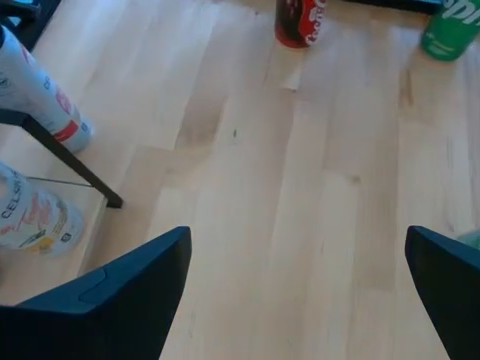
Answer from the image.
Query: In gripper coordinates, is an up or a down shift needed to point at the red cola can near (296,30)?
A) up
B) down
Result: A) up
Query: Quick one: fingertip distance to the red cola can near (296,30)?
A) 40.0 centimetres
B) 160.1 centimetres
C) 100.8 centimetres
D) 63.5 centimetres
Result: A) 40.0 centimetres
